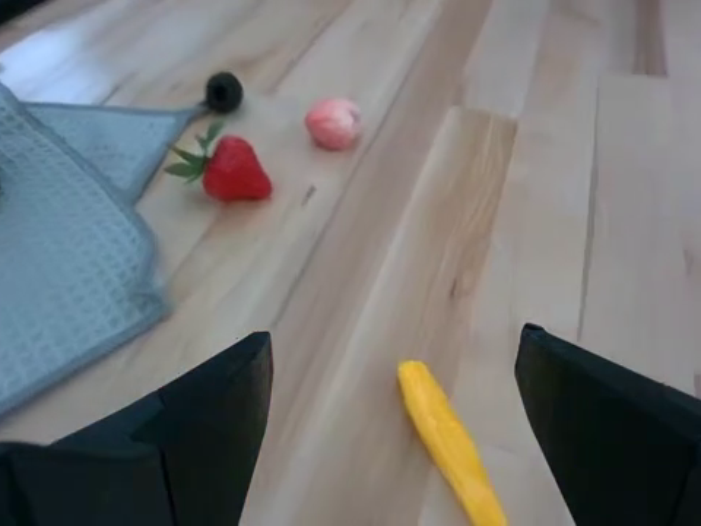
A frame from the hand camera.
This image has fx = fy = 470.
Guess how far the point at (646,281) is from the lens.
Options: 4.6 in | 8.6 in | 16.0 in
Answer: 8.6 in
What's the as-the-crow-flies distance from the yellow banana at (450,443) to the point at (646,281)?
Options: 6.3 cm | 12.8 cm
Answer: 12.8 cm
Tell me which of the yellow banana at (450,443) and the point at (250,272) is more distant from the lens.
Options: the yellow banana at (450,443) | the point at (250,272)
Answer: the point at (250,272)
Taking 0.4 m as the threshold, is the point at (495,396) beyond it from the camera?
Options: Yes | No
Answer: No
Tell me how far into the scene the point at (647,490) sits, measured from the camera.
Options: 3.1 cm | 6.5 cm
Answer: 6.5 cm
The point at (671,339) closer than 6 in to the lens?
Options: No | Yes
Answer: No
